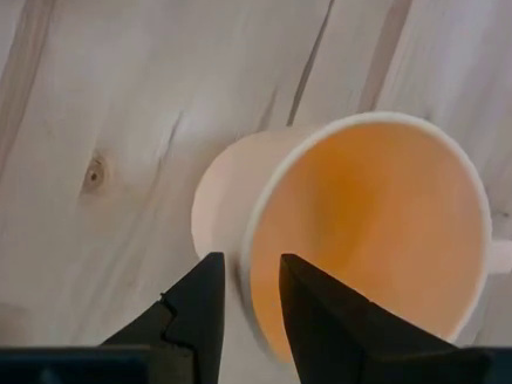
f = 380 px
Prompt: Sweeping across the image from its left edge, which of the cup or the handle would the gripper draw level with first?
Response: the cup

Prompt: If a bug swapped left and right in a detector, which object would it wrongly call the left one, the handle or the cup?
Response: the handle

